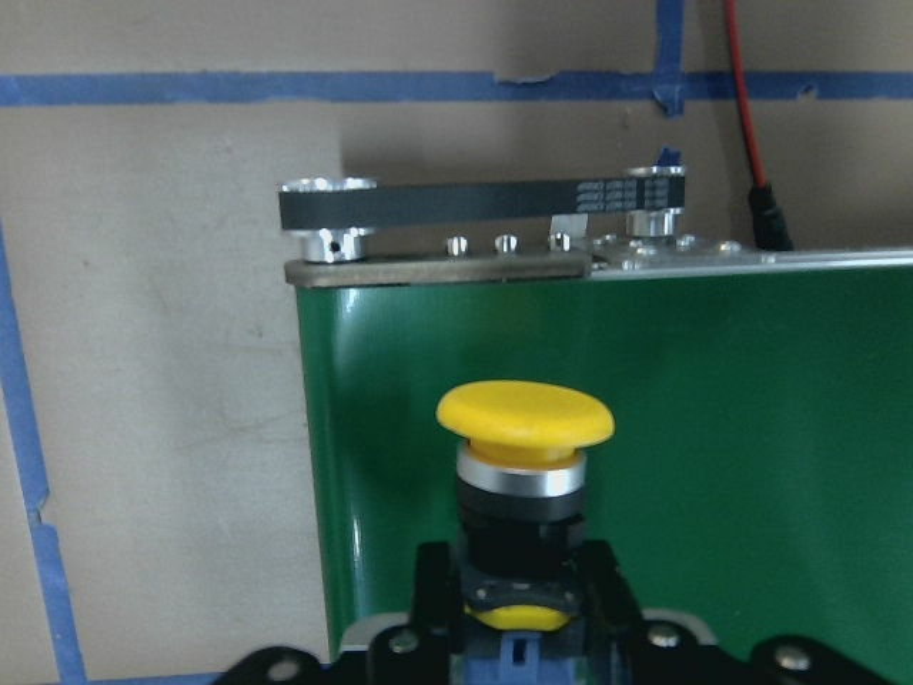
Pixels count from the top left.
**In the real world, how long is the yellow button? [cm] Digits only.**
3.8

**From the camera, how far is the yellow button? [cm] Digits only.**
14.0

